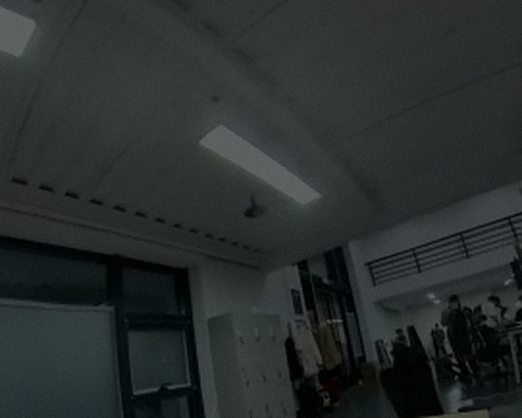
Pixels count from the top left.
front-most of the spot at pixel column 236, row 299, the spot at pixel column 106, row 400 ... the spot at pixel column 106, row 400
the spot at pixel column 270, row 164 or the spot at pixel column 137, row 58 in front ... the spot at pixel column 137, row 58
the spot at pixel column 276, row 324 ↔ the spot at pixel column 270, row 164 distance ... 214cm
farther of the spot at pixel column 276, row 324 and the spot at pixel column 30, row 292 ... the spot at pixel column 276, row 324
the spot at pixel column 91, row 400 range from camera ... 203cm
